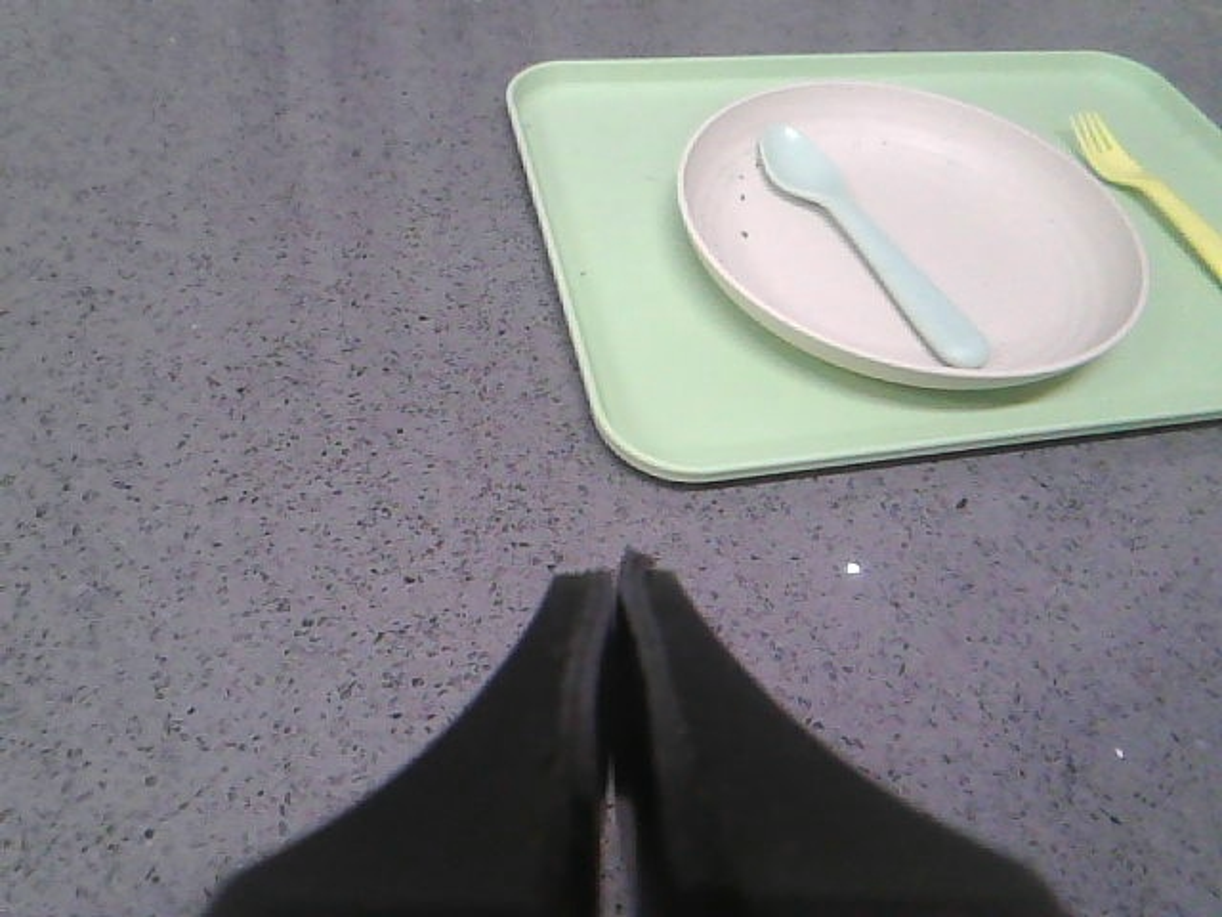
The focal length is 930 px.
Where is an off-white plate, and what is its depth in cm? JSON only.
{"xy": [1012, 228], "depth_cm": 43.5}
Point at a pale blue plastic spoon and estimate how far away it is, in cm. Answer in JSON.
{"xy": [799, 167], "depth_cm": 43.8}
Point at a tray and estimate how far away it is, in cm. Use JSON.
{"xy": [697, 396], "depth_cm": 35.4}
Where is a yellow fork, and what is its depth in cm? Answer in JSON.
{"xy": [1104, 153], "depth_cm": 49.3}
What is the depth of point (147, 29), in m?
0.485
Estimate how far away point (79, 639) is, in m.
0.270
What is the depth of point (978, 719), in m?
0.283
